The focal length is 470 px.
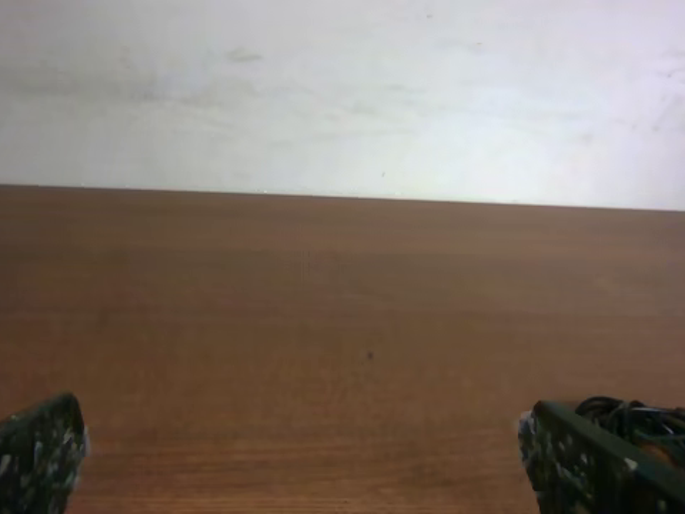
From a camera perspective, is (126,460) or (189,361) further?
(189,361)

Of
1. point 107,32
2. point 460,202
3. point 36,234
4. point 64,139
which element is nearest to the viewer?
point 36,234

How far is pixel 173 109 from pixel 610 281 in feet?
1.75

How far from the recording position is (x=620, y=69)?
589 millimetres

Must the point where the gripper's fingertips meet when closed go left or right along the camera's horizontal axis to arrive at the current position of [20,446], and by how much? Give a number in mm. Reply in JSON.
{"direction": "left", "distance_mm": 45}

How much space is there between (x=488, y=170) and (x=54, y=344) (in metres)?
0.54

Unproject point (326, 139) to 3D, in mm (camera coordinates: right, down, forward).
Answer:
(-22, -151, 593)

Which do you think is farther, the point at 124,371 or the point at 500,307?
the point at 500,307

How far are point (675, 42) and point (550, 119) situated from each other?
161 mm

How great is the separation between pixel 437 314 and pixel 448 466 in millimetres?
155

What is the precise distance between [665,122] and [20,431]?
29.99 inches

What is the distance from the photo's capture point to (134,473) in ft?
0.84

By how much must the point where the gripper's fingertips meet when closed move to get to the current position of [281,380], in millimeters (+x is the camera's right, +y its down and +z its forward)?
(-37, 55, 237)

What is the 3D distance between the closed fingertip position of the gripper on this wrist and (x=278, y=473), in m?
0.20

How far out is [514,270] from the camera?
50.4 centimetres

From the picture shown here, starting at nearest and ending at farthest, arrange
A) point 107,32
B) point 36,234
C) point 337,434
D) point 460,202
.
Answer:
point 337,434 → point 36,234 → point 107,32 → point 460,202

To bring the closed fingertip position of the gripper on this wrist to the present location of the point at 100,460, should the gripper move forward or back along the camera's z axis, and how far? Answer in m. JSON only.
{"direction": "forward", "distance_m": 0.167}

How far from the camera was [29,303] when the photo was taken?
375 mm

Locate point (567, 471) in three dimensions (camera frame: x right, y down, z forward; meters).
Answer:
(0.040, 0.039, 0.085)

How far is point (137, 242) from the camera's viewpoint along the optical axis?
1.567ft

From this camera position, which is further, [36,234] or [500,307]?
[36,234]

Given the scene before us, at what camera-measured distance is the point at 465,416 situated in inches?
12.70

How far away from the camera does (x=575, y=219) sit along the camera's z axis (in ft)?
2.10

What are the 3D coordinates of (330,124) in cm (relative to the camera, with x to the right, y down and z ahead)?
(-1.6, -16.6, 58.5)

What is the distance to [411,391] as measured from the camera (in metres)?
0.34

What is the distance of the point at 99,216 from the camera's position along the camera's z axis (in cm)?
51.6

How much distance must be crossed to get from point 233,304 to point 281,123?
274 mm
